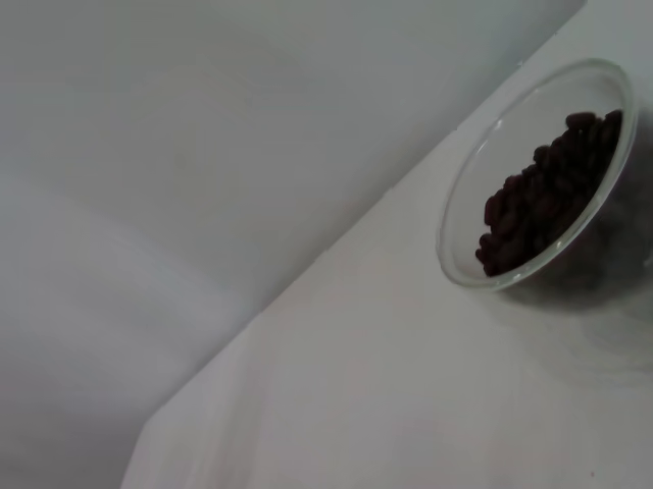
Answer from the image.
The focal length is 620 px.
[request] How much distance separates the camera from the spot at (243, 119)?
[reply] 49.4 cm.
[request] Give me the range from the camera to the spot at (344, 425).
[reply] 39.1 cm.
[request] Need depth of the spot at (213, 55) from the camera.
[reply] 45.5 cm.
[request] What's nearer the camera in this picture, the spot at (142, 414) or the spot at (254, 420)?
[reply] The spot at (254, 420).
